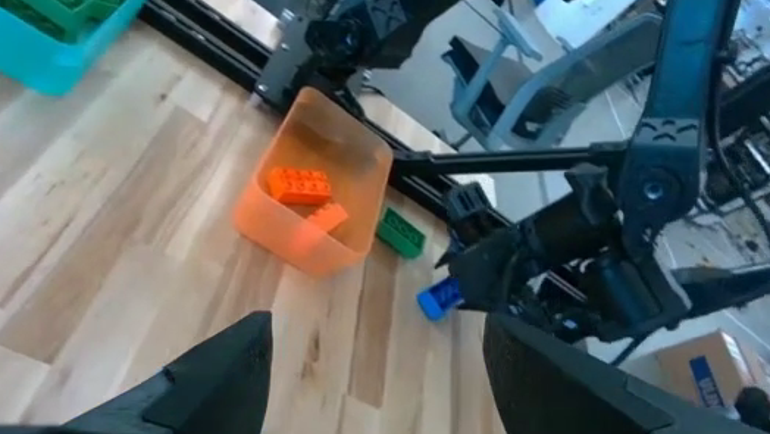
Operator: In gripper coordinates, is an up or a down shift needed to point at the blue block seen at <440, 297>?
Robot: down
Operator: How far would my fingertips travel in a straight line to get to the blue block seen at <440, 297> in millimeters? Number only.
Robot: 442
